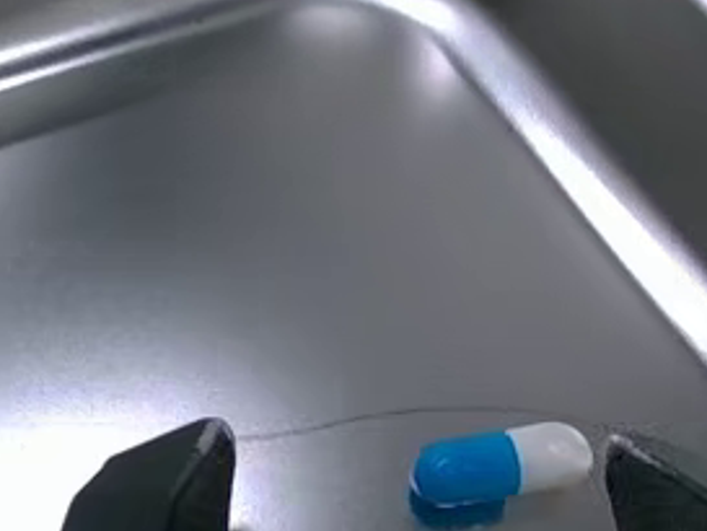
The longest visible dimension of the blue-white capsule is 2 centimeters.
